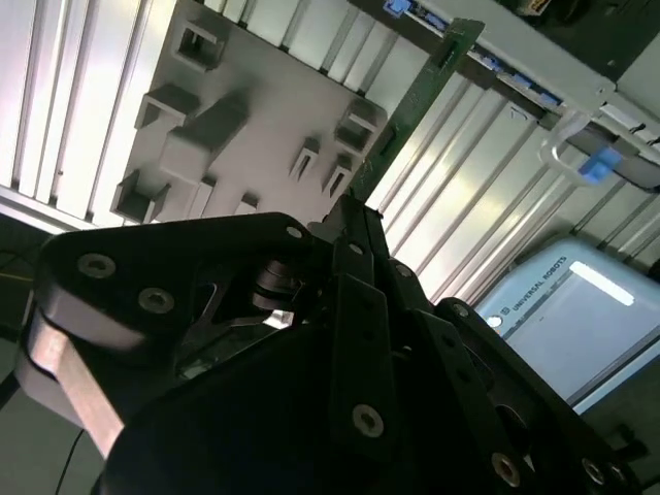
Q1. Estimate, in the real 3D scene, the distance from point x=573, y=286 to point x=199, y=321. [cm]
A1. Roughly 45.9 cm

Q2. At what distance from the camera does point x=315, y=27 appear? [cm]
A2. Roughly 35.0 cm

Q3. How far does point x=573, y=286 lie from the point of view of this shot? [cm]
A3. Roughly 44.5 cm

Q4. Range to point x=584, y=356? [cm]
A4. Roughly 50.7 cm

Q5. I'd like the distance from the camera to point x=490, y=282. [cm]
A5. Roughly 48.1 cm

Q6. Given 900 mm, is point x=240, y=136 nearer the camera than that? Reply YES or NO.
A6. YES

